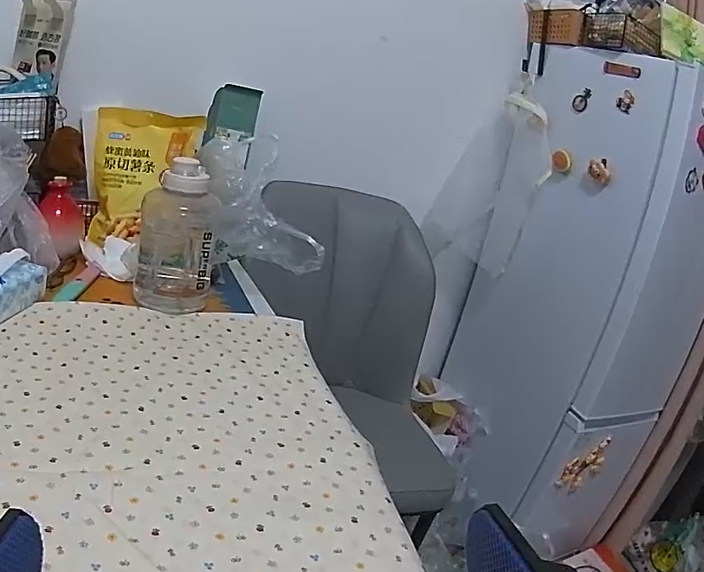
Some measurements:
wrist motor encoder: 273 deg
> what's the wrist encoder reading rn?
273 deg
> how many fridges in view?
one
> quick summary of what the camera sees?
A table with a dotted cover holding a big clear bottle, a yellow snack bag and other clutter, with a padded chair and a fridge with magnets beside it.
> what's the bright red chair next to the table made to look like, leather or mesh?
chair's grey, not red; looks like leather
> The desk at (44, 502): less than 30 inches from camera?
yes
